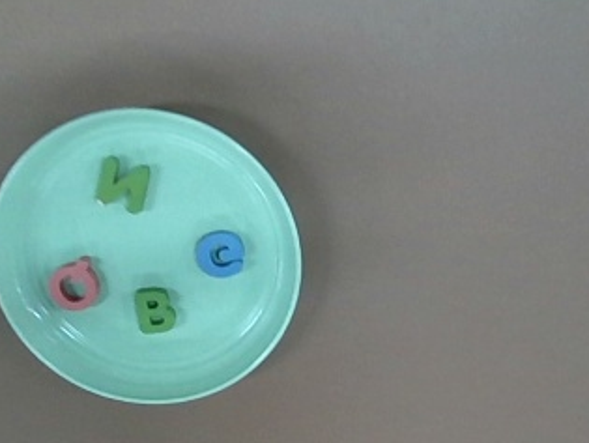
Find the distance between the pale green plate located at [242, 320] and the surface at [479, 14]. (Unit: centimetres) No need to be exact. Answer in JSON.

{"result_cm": 25}

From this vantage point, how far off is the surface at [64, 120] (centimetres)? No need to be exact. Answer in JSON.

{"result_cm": 46}

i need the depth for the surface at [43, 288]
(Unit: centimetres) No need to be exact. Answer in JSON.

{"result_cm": 49}

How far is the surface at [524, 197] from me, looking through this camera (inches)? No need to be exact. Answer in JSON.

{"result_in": 19}

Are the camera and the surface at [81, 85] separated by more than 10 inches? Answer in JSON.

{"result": true}

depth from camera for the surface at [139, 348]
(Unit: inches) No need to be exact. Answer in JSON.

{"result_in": 20}

